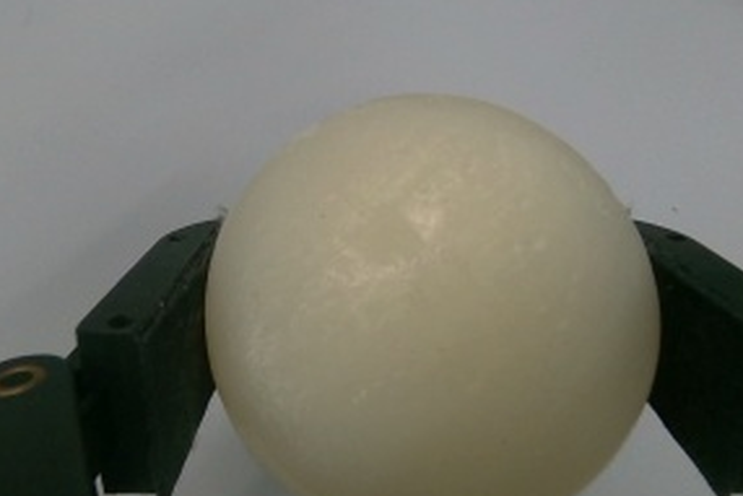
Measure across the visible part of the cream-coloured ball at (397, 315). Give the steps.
Real size ~ 6.1 cm
Opposite edges: (206, 315), (655, 315)
Size in the image = 655 - 206 = 449 px
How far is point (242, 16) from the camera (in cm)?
19.6
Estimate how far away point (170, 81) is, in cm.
18.4
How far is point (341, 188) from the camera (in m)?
0.074
